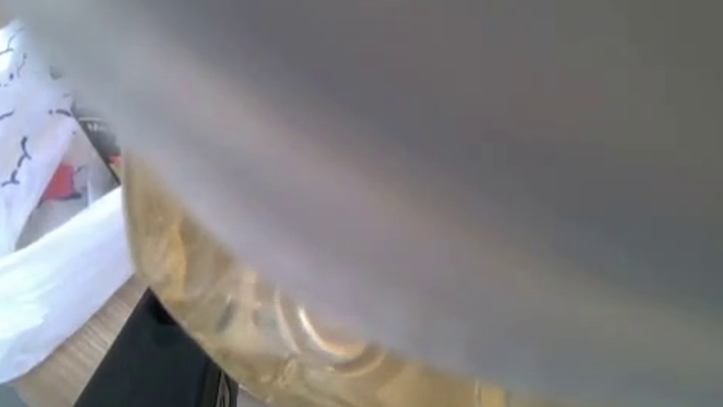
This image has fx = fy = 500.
> Pixel (89, 231) vs pixel (42, 94), which is nearer the lens?
Pixel (89, 231)
> Taking depth into account, what's the distance between pixel (14, 202) and pixel (89, 231), in centimeters?
About 9.9 centimetres
> How far is pixel (0, 65) from me, looking through this camera, in centimeters?
About 32.7 centimetres
> Estimate how far from the lens pixel (94, 317) is. (Unit: centimeters)
About 33.2 centimetres
> distance from camera to pixel (14, 202), in centimeters?
About 35.8 centimetres
> Work out how far pixel (23, 358) is from the camera's viewpoint. (Unit: centimeters)
About 30.7 centimetres
> Using depth, how far is pixel (0, 65) from pixel (26, 222), in centimeters?
About 11.3 centimetres
> Compute the depth of pixel (26, 222) in camera coordinates. (Unit: centimeters)
About 35.5 centimetres
